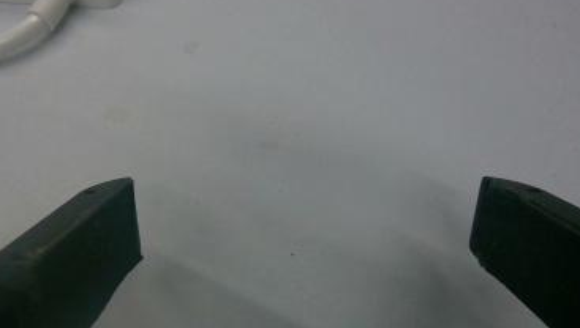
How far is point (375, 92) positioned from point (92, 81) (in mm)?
114

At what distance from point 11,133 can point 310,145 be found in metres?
0.11

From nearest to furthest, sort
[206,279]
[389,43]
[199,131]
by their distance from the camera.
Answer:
[206,279], [199,131], [389,43]

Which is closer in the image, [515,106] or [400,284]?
[400,284]

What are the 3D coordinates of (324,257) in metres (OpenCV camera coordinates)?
(0.011, 0.030, 0.109)

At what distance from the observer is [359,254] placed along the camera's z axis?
11.0 centimetres

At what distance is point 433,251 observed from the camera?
0.11 meters

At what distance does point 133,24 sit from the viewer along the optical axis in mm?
150

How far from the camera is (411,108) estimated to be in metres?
0.14

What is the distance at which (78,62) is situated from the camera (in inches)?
5.43

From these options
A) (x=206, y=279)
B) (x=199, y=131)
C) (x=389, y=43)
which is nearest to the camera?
(x=206, y=279)

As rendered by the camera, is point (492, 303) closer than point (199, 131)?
Yes

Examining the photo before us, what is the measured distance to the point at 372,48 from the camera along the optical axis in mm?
153

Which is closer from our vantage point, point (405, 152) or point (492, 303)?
point (492, 303)

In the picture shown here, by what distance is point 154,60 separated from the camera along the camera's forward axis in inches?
5.55

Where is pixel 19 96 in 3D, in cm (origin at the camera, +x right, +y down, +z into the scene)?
(-10.6, -2.6, 12.8)

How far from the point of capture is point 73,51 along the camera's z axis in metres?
0.14

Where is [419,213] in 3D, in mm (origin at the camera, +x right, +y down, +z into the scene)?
(44, 17, 118)

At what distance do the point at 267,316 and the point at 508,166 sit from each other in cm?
10.2

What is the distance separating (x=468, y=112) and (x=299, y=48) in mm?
74

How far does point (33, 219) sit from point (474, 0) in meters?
0.21

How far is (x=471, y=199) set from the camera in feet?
0.40

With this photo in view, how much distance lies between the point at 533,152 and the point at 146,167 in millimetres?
143
